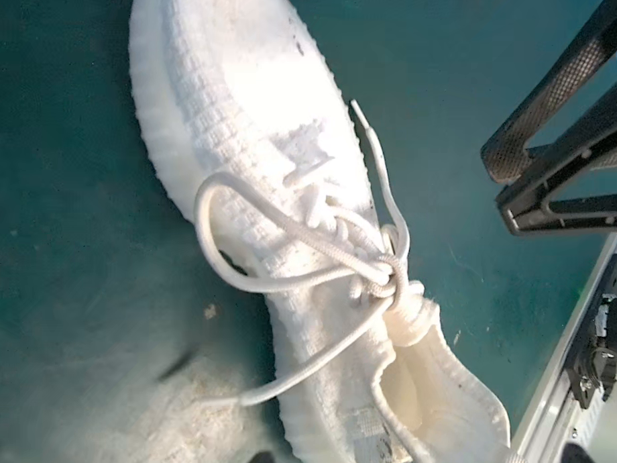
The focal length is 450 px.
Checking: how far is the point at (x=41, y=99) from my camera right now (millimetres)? The camera is 180mm from the point at (x=41, y=99).
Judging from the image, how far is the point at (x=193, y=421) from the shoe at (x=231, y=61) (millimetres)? Best guess: 141mm.
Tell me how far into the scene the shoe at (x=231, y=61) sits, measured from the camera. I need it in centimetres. The depth is 18.7cm.
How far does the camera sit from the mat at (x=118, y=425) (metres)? Roughly 0.200m.
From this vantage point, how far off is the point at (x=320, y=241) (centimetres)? 17.1cm or so.
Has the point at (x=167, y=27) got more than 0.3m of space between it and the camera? No.
